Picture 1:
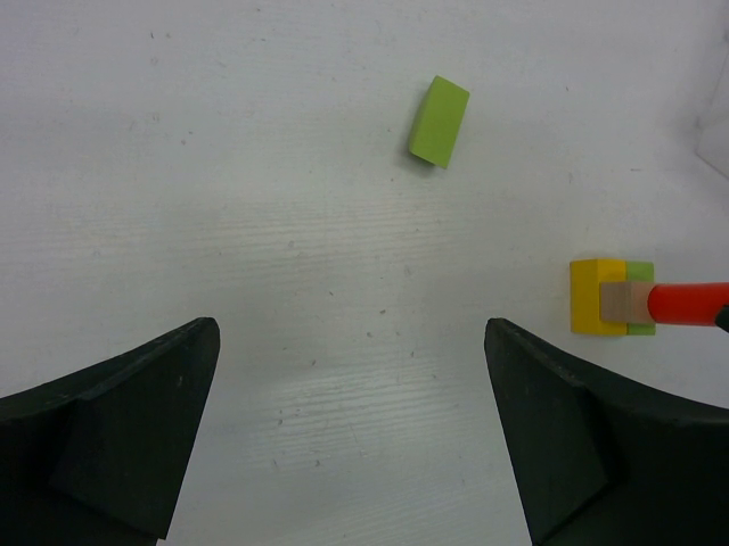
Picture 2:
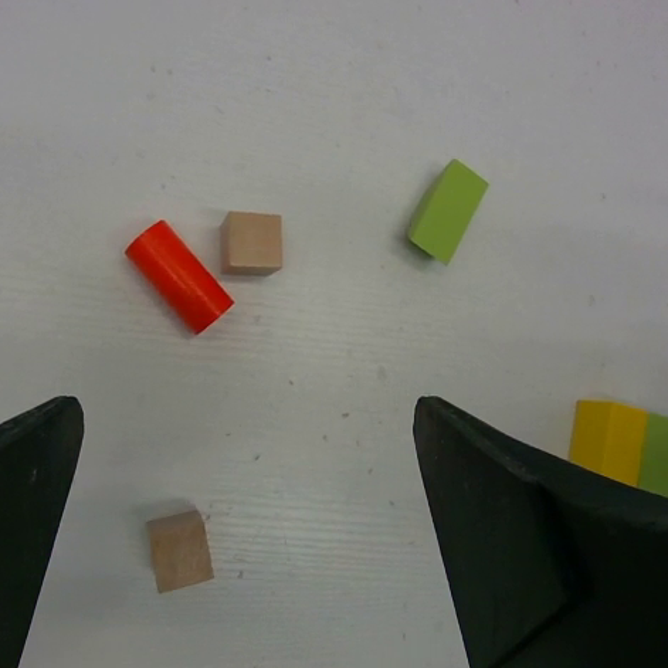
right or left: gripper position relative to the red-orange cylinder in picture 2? right
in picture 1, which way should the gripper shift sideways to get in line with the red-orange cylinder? right
